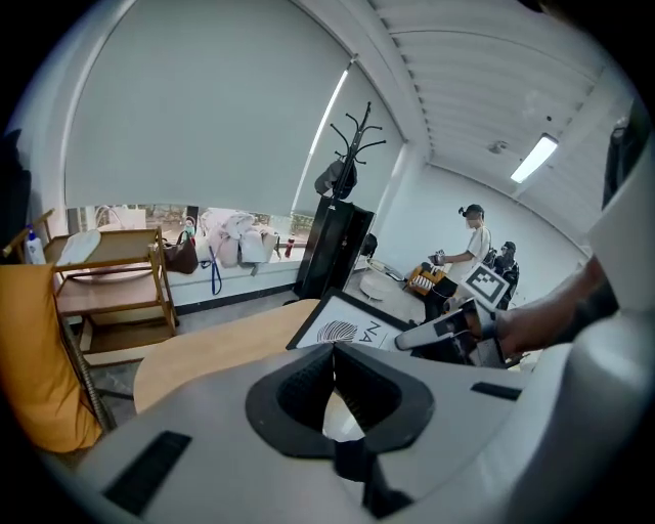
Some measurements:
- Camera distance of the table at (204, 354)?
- 39.3 centimeters or so.
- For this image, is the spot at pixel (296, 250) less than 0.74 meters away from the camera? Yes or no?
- No.
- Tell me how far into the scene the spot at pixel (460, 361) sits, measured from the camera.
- I'd estimate 15.6 centimeters.
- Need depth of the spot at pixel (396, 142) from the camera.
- Estimated at 200.4 centimeters.
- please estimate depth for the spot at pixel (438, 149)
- The spot at pixel (438, 149) sits about 231.3 centimeters away.
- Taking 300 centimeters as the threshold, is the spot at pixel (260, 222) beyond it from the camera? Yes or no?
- No.
